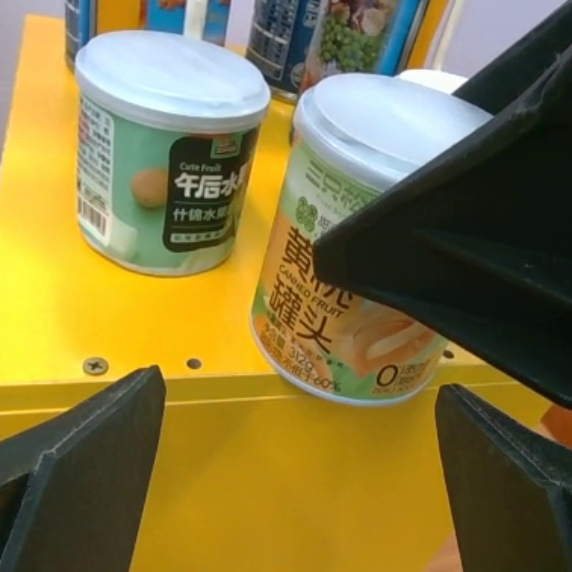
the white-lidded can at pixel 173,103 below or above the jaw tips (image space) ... above
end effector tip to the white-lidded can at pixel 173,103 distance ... 4.0 inches
